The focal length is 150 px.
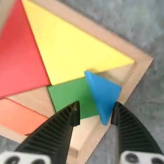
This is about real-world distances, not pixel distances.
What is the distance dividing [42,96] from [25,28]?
0.06 meters

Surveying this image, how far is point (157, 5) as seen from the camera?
0.12 m

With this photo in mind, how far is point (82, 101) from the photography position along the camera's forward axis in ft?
0.43

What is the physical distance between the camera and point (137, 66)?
124mm

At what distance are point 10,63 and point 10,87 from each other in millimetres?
20

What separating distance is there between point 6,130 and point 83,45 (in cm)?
9.9

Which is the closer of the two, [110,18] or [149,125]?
[110,18]

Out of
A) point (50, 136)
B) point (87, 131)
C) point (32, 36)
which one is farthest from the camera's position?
point (87, 131)

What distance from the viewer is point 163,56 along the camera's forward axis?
12.9 cm

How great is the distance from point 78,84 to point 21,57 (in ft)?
0.16

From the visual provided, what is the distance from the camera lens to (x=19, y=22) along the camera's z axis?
0.392 ft

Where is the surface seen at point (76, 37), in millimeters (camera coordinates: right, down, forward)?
(-5, -35, 120)

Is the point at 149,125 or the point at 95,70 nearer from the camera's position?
the point at 95,70

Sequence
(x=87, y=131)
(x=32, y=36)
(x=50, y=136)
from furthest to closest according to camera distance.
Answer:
(x=87, y=131)
(x=32, y=36)
(x=50, y=136)

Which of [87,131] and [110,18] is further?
[87,131]

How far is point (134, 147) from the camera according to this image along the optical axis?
3.18 inches

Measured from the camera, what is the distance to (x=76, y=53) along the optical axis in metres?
0.12

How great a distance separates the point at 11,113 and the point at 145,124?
4.75 inches

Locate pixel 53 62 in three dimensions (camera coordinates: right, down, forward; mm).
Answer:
(-23, -16, 125)

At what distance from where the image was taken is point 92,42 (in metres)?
0.12

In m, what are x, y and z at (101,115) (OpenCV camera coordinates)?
(0.016, 0.027, 0.126)

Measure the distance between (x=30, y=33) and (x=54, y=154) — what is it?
3.49 inches

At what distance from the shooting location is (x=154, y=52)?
128mm
